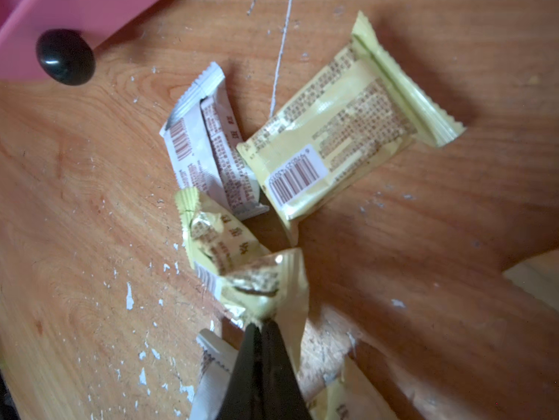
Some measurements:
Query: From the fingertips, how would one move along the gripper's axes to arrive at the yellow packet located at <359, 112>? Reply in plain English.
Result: 3.7 cm to the right, 7.1 cm up and 3.8 cm forward to reach the yellow packet located at <359, 112>.
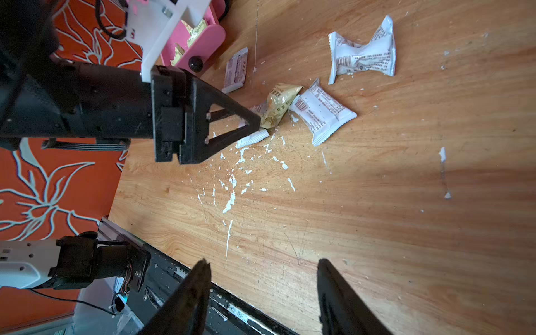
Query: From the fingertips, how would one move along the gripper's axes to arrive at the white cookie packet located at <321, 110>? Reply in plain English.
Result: 6.8 cm to the right, 4.0 cm up and 16.5 cm forward to reach the white cookie packet located at <321, 110>.
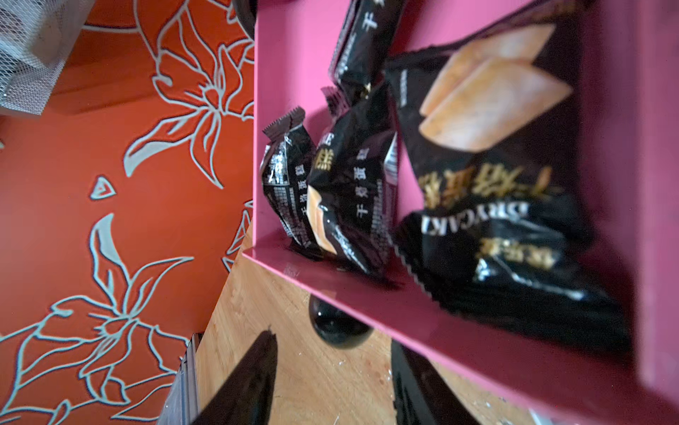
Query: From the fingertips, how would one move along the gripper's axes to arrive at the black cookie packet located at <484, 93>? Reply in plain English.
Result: 3.4 cm to the right, 8.5 cm up and 0.4 cm back to reach the black cookie packet located at <484, 93>.
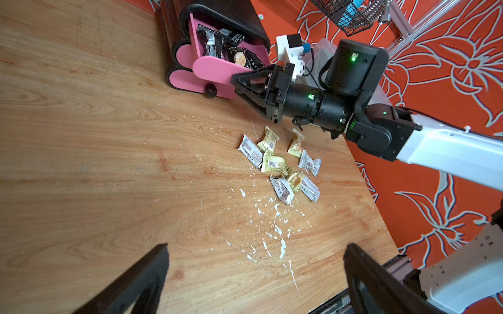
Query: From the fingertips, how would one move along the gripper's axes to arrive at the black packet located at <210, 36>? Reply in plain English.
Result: 8.2 cm to the left, 12.0 cm up and 32.0 cm forward to reach the black packet located at <210, 36>.
